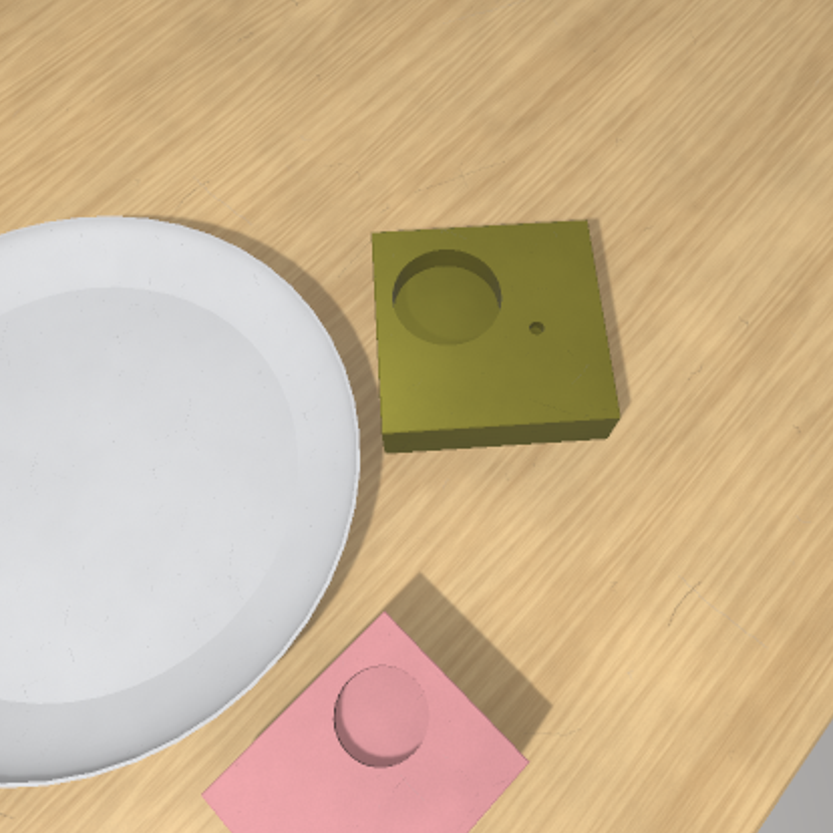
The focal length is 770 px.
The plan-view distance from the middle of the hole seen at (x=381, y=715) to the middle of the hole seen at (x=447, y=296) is 7 in.
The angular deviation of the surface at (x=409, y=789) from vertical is 90°.
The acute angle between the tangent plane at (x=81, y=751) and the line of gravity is 59°.
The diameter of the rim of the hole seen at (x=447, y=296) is 2 in.
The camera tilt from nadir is 21°.
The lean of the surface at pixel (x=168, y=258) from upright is 64°.
